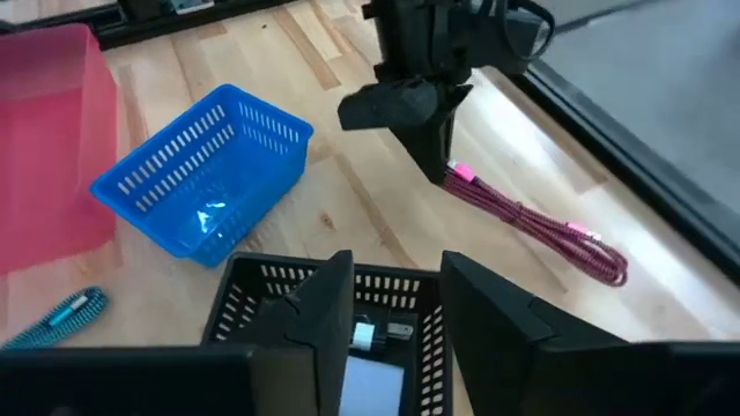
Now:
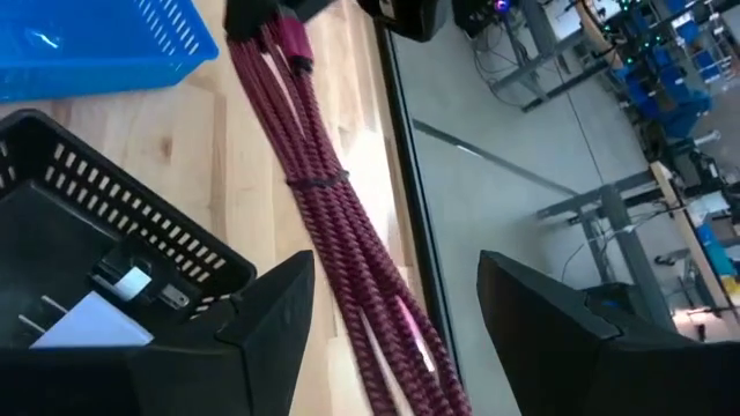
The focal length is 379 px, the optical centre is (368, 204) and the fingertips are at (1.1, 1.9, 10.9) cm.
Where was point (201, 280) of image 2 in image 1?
[412, 306]
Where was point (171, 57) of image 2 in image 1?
[288, 153]
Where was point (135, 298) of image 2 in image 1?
[372, 346]
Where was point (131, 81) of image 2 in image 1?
[279, 190]
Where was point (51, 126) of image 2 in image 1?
[251, 257]
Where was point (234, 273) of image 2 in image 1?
[431, 287]
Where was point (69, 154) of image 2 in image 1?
[270, 268]
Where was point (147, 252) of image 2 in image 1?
[358, 307]
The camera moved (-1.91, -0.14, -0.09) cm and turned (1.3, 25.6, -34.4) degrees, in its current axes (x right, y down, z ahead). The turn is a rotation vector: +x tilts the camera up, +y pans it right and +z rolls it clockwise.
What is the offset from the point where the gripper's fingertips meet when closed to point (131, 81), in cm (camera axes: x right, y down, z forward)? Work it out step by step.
In image 1: (279, 190)
Lens distortion: small, but the point shifts too little to triangulate reliably
Estimated depth ~ 27.2 cm
Right of the camera ~ -17.3 cm
Down from the camera ~ -9.0 cm
From the fingertips = (right, down, depth) - fingertips = (-17.3, -9.0, 27.2) - (1.1, 1.9, 10.9) = (-18.4, -10.9, 16.3) cm
Between the fingers? no
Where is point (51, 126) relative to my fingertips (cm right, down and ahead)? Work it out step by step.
In image 1: (251, 257)
Lens distortion: small, but the point shifts too little to triangulate reliably
Estimated depth ~ 19.9 cm
Right of the camera ~ -16.9 cm
Down from the camera ~ -4.2 cm
From the fingertips = (right, down, depth) - fingertips = (-16.9, -4.2, 19.9) - (1.1, 1.9, 10.9) = (-18.0, -6.1, 9.0) cm
Between the fingers? no
